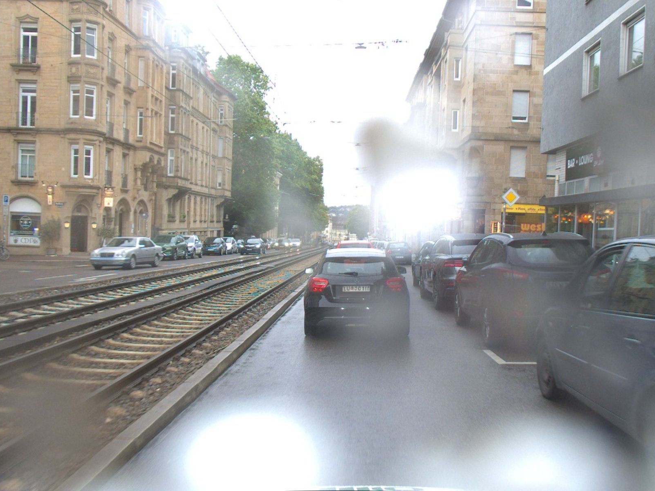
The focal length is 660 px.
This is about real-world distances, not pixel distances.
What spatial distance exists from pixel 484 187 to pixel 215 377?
34.1 metres

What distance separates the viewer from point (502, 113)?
39138 mm

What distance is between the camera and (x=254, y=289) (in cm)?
2153

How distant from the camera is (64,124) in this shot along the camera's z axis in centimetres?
4015

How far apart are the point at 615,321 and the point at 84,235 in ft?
134

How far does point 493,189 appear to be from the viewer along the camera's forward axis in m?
39.3

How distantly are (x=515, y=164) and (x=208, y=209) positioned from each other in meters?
41.8

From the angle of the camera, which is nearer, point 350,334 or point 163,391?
point 163,391

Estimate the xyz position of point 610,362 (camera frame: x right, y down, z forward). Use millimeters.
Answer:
(2131, 839, 4954)

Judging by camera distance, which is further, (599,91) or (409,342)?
(599,91)

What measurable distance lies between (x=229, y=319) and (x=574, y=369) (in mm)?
8292

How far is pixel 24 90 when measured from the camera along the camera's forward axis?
40.6 m

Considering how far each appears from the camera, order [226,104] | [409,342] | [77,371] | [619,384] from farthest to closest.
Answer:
[226,104] > [409,342] > [77,371] > [619,384]

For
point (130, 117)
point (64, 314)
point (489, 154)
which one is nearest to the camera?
point (64, 314)

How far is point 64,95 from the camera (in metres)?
40.1

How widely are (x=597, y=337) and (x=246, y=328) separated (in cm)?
745

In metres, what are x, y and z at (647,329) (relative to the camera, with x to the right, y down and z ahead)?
(2.16, 0.54, 4.45)

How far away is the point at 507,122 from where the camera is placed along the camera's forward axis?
39.2m

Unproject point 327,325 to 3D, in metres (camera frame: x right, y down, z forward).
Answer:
(0.01, 1.18, 10.25)

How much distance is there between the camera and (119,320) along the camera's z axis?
12.4 metres

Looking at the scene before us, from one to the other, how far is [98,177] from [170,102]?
17590 mm

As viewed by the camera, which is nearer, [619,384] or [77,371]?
[619,384]

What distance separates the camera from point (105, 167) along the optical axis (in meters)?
43.8
